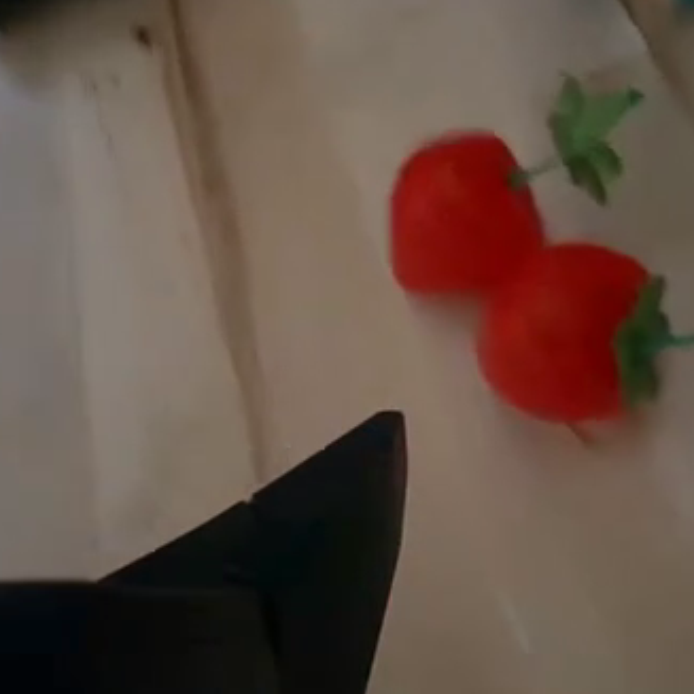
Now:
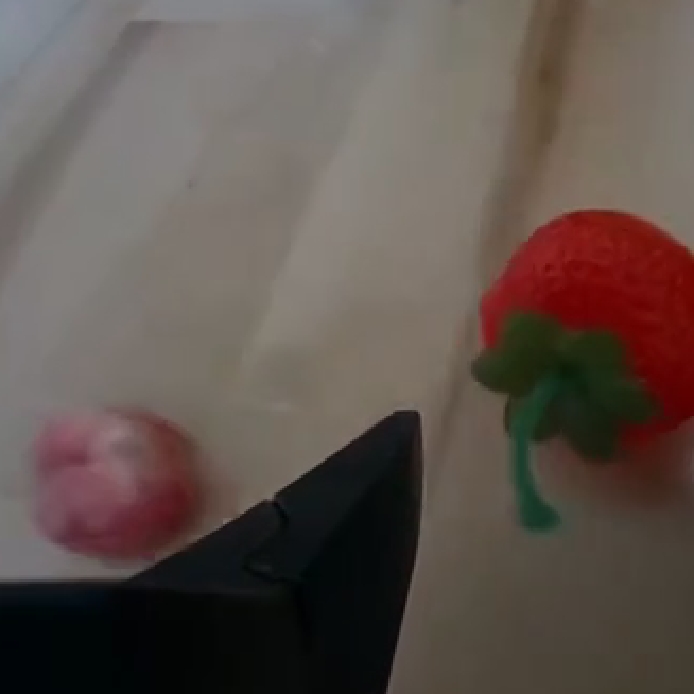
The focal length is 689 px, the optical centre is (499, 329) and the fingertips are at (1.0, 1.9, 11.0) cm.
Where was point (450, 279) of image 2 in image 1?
[219, 376]
